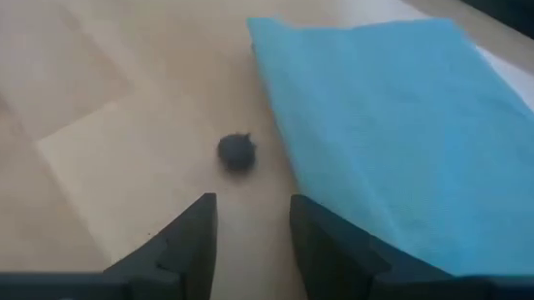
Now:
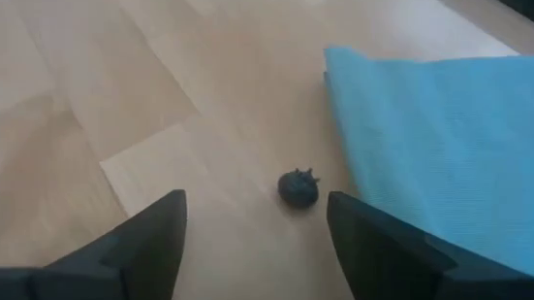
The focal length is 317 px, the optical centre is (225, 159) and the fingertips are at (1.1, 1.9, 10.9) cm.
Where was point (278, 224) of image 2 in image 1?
[220, 190]
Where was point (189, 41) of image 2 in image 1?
[123, 23]
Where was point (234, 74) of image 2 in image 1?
[167, 50]
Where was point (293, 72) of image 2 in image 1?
[223, 44]
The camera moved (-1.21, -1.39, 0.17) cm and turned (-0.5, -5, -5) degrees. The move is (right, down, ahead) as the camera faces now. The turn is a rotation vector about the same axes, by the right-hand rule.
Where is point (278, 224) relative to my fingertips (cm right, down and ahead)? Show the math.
Match in image 1: (220, 190)
Lens distortion: small
With the camera's turn undone = (220, 190) rotated by (0.5, 5, 5) degrees = (245, 188)
Disparity in y = 188 - 224 = -36 px
Pixels from centre = 188 - 159 = 29 px
Depth = (focal length * move down - pixels from centre * move ahead) / disparity = (317 * (-1.39) - 29 * 0.17) / (-36) = (-440.63 - 4.93) / (-36) = -445.56 / (-36) = 12.4 cm
Right of the camera = (x - centre x) * depth / focal length = (278 - 225) * 12.4 / 317 = 2.1 cm
Down from the camera = (y - centre y) * depth / focal length = (224 - 159) * 12.4 / 317 = 2.5 cm
From the fingertips = (right, down, depth) - fingertips = (2.1, 2.5, 12.4) - (1.1, 1.9, 10.9) = (1.0, 0.6, 1.5) cm
Would the fingertips close on that exact spot? maybe
